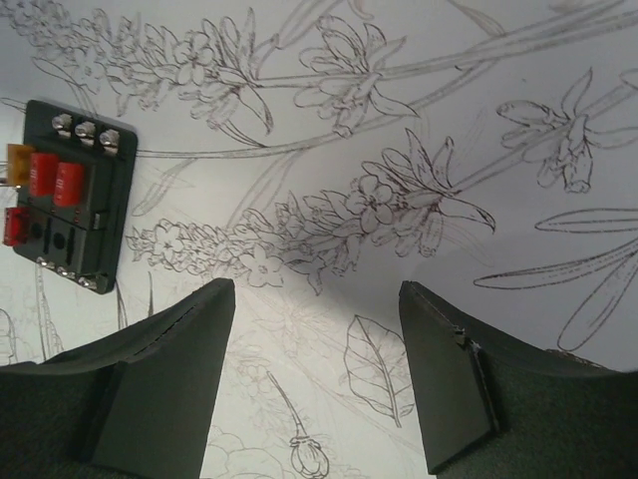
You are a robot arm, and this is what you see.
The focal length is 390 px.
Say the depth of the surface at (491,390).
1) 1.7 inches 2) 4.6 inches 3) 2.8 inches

3

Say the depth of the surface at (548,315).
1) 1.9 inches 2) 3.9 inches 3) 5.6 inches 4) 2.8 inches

3

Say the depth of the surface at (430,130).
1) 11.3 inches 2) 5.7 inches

2

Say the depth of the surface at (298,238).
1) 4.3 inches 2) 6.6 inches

2

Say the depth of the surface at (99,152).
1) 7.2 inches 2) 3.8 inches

1

